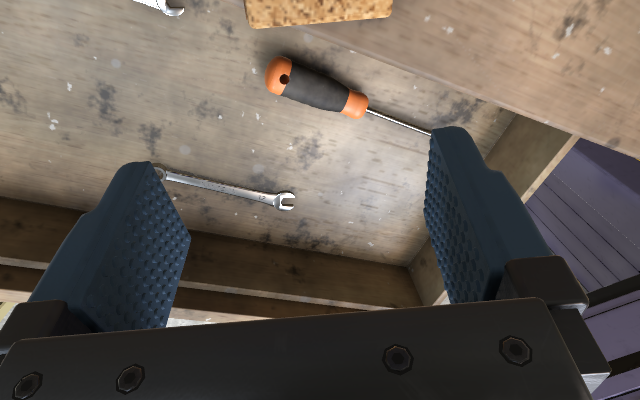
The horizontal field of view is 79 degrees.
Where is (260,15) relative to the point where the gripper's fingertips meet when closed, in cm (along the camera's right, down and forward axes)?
(-1.7, -7.2, 2.7)

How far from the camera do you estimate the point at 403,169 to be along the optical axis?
0.453 metres

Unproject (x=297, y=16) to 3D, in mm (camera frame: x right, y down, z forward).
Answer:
(-9, -76, 160)

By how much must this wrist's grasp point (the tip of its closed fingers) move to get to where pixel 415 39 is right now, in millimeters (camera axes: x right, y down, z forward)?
(58, -81, 72)

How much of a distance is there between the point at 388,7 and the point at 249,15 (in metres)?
0.059

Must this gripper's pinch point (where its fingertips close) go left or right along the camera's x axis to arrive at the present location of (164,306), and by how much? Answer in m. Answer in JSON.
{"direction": "left", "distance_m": 0.040}

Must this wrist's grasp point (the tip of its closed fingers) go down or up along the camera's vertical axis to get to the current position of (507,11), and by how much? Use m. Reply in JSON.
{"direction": "up", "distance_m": 0.095}

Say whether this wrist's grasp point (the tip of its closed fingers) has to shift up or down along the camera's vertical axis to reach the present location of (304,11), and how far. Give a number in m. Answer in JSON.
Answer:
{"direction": "up", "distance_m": 0.074}

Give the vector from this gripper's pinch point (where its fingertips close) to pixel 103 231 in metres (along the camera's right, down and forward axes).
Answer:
(-0.048, 0.012, -0.031)

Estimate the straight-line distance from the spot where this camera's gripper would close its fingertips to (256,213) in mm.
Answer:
335

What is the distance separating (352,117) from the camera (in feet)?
1.240

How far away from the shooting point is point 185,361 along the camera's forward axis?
0.064 meters

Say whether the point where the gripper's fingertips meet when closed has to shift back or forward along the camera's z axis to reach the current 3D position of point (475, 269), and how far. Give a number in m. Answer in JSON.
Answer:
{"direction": "back", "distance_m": 0.044}

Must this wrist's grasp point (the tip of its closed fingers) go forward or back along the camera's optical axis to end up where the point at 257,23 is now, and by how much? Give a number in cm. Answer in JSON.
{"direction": "forward", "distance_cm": 2.8}

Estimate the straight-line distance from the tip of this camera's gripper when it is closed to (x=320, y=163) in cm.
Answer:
30.1

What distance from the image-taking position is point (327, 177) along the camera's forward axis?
44.3cm

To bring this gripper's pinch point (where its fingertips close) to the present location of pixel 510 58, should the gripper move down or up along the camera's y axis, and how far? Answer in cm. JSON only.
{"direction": "up", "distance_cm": 7.6}

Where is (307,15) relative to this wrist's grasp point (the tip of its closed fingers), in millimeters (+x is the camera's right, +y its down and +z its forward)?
(3, -73, 30)
